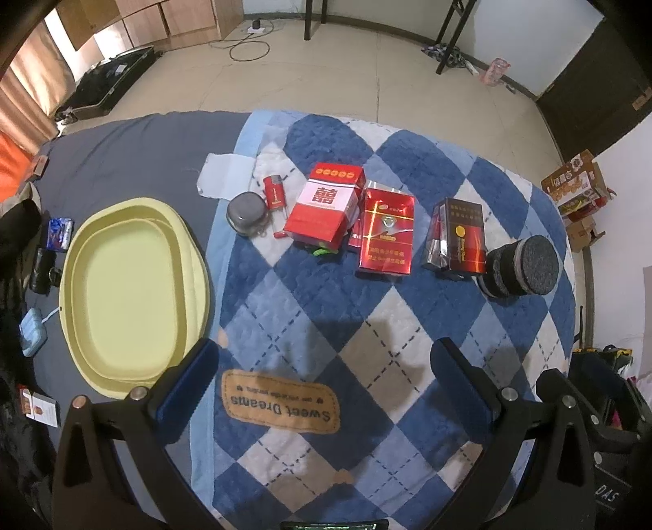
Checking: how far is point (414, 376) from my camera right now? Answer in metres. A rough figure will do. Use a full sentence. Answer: The range from the camera to point (414, 376) is 0.26m.
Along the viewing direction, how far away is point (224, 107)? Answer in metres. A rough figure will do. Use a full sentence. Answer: Point (224, 107) has a depth from the camera of 0.85m.
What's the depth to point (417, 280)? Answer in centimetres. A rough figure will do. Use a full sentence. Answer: Point (417, 280) sits 28cm from the camera.
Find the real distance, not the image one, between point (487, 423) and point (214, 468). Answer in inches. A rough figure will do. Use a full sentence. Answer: Point (487, 423) and point (214, 468) are 13in apart.
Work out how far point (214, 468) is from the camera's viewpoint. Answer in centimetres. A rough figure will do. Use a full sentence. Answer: The depth of point (214, 468) is 23cm.
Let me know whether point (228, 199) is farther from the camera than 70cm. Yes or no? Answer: No
